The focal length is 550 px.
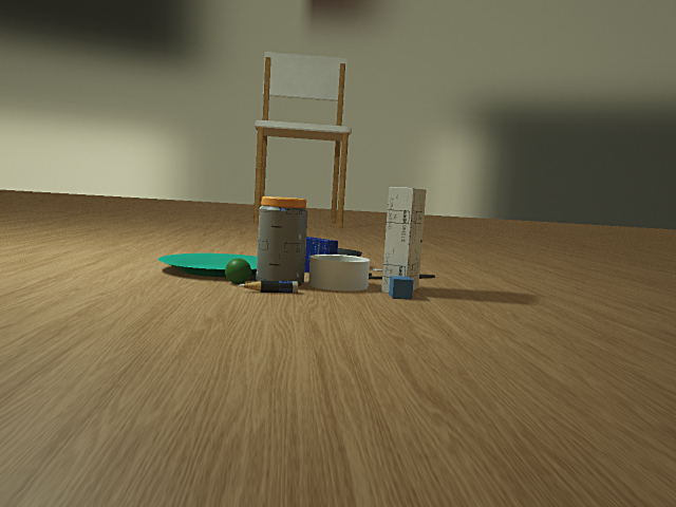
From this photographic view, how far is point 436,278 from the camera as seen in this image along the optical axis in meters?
1.122

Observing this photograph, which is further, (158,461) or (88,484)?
(158,461)

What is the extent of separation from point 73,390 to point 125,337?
0.150 metres

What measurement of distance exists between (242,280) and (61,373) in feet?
1.502

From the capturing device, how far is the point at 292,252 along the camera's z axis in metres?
0.897

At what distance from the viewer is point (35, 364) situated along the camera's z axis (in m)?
0.463

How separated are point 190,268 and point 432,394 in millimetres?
595

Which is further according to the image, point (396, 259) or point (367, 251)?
point (367, 251)

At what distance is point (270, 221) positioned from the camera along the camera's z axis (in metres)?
0.889

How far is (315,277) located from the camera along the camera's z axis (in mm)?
923

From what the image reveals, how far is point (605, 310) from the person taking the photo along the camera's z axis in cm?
88.3

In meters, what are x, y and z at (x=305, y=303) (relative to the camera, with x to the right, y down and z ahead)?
(-0.046, 0.071, 0.786)

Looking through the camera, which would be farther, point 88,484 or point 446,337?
point 446,337

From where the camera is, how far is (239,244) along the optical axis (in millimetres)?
1545

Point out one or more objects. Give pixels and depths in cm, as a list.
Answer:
- cube [400,287]: 86.5 cm
- ball [238,270]: 88.8 cm
- jar [282,240]: 88.9 cm

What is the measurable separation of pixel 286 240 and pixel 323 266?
76mm

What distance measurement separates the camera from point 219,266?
1067 mm

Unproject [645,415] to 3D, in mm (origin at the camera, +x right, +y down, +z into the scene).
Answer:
(242, 127, 434)
